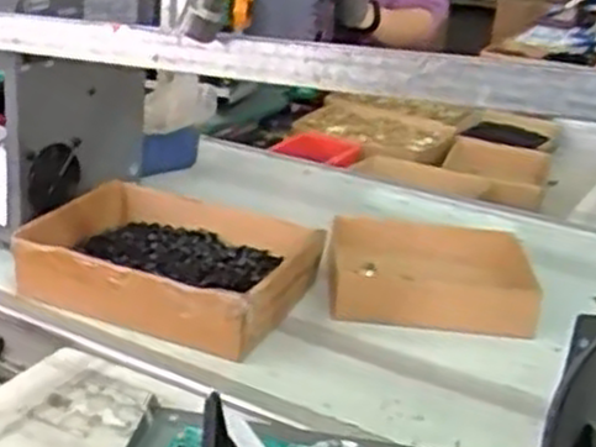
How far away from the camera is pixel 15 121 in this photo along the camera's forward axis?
33.16 inches

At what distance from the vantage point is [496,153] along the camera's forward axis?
59.34 inches

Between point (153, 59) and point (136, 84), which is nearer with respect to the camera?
point (153, 59)

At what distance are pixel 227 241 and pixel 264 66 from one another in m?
0.328

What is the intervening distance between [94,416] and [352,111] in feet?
3.435

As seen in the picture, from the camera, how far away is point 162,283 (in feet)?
2.428

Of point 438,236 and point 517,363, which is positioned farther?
point 438,236

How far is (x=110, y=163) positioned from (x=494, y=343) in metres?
0.414

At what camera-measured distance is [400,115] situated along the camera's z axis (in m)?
1.616

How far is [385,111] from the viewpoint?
1638mm

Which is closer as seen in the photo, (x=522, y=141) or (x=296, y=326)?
(x=296, y=326)

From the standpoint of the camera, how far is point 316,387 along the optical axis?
2.391ft

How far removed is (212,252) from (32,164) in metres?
0.192

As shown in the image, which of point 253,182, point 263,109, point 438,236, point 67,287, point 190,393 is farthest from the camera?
point 263,109

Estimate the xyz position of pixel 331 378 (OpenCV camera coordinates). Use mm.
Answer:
(26, 122, 746)

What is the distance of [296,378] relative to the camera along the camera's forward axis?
2.423 ft

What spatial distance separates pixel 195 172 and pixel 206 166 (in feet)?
0.070

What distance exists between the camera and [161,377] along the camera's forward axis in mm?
715

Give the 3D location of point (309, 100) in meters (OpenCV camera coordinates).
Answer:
(0.017, -0.215, 1.684)

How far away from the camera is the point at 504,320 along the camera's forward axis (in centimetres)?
83.4

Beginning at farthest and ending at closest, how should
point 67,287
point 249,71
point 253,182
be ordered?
point 253,182 → point 67,287 → point 249,71

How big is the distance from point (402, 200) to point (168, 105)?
29.9 centimetres

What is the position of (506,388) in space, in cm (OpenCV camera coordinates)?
(15.9, 12.7, 75.1)
